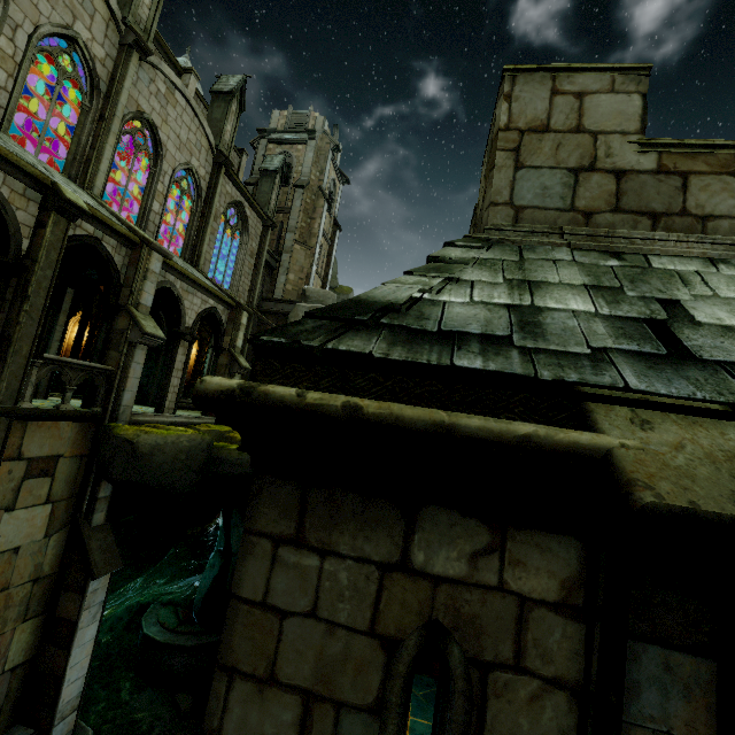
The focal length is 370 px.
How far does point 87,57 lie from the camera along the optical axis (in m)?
12.2

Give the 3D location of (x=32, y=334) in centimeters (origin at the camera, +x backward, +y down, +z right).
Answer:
(-873, -78, -795)

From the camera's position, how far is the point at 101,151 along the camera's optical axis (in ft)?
41.7

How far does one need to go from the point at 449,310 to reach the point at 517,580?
150 cm

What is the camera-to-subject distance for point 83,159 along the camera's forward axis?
40.9 ft

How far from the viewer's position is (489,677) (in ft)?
5.35

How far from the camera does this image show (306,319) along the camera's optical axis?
85.7 inches

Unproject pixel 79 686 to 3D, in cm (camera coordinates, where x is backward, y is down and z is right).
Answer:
(-1016, 881, -795)

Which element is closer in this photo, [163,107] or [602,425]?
[602,425]

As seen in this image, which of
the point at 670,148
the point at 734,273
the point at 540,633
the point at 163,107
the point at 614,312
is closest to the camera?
the point at 540,633

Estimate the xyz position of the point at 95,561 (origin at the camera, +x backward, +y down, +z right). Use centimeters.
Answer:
(-1009, 531, -745)

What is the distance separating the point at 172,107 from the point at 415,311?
1964 centimetres

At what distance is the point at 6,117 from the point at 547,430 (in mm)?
15651

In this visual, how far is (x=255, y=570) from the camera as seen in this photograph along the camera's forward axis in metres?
1.86

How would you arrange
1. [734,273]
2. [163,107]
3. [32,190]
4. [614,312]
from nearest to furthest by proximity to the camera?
[614,312], [734,273], [32,190], [163,107]

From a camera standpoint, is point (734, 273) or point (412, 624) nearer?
point (412, 624)

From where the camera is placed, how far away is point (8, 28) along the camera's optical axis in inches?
396

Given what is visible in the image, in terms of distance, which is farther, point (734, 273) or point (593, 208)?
point (593, 208)

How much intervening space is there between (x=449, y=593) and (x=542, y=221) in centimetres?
316

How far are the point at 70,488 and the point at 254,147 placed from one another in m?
30.9

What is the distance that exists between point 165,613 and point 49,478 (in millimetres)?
10508

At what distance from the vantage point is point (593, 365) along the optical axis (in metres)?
1.87

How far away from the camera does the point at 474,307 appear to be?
2.39 metres
